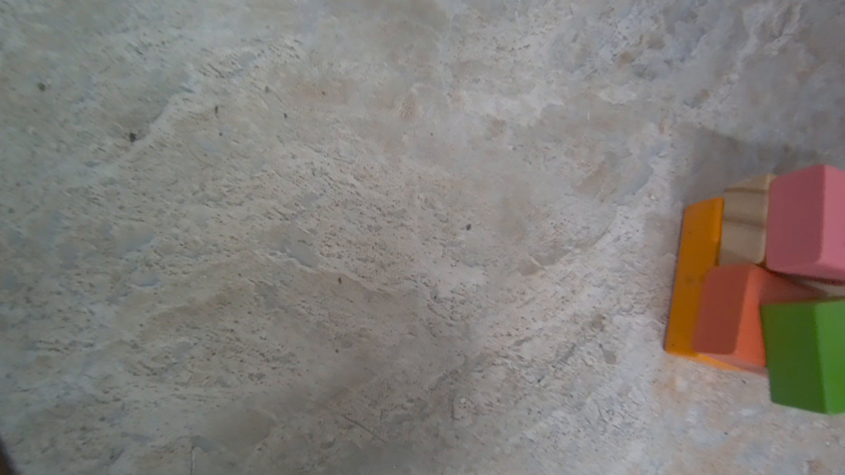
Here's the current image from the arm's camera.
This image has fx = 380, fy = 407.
So how far away from us is the green block at pixel (x=831, y=342) in this picture (cm)? 11 cm.
What is the true length of the tan block at pixel (x=749, y=193), not its size in pixels (cm)? 3 cm.
What is the distance between the tan block at pixel (x=749, y=193) and the green block at pixel (x=831, y=342), measured point to point (cm)? 5 cm.
